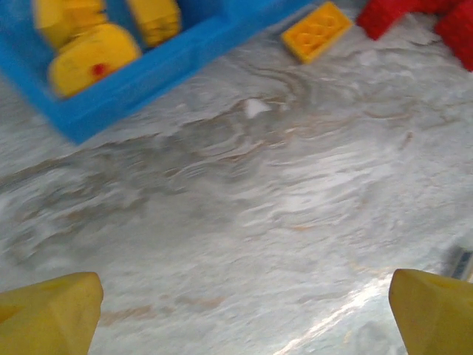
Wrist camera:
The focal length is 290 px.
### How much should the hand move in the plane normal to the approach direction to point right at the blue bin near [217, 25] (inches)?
Left: 0.8 in and up: 3.2 in.

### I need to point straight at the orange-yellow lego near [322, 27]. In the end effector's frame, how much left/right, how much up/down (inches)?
Right: 2.8 in and up: 3.2 in.

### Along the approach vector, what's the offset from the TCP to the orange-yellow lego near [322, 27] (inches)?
Around 9.1 in.

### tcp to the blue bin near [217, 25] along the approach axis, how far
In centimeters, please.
Around 16.5 cm.

